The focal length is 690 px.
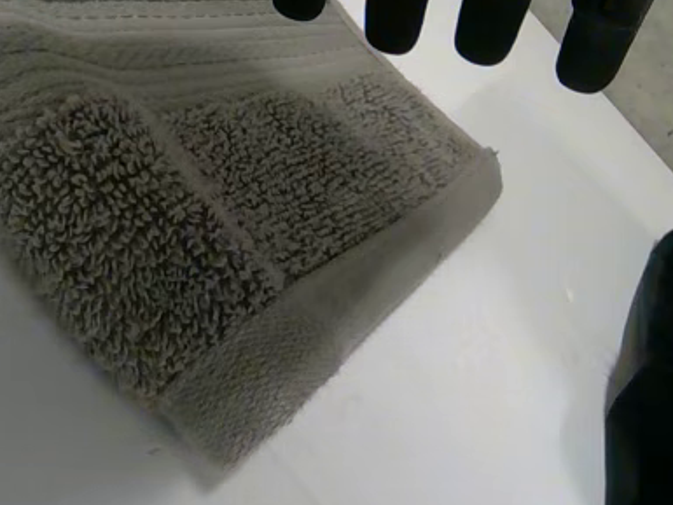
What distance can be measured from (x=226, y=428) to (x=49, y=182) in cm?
5.7

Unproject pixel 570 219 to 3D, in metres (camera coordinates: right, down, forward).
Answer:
(0.110, -0.015, 0.337)

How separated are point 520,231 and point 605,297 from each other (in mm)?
55

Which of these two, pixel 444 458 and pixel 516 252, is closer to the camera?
pixel 444 458

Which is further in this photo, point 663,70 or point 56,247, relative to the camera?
point 663,70

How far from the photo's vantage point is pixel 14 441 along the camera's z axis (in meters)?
0.105

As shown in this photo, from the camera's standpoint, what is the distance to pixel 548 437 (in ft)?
0.700

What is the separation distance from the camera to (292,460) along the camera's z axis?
0.140m

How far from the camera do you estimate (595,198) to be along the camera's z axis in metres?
0.380

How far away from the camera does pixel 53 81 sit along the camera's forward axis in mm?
133

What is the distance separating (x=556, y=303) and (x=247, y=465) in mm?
174

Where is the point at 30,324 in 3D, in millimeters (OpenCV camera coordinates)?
(-53, 12, 115)

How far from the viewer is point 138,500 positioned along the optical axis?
4.46 inches

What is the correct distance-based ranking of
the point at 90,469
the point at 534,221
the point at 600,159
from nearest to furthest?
the point at 90,469 → the point at 534,221 → the point at 600,159

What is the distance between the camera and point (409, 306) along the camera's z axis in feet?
0.652

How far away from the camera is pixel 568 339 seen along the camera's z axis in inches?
10.26

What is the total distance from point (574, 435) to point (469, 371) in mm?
49

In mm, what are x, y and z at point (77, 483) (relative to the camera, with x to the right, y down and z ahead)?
(-42, 38, 108)

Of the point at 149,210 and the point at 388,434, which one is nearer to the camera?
the point at 149,210

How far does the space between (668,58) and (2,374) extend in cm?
58.5

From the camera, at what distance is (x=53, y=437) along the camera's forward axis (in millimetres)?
109

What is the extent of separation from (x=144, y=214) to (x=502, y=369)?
13.0 cm

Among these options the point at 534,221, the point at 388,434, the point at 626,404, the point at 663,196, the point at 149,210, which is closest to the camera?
the point at 149,210
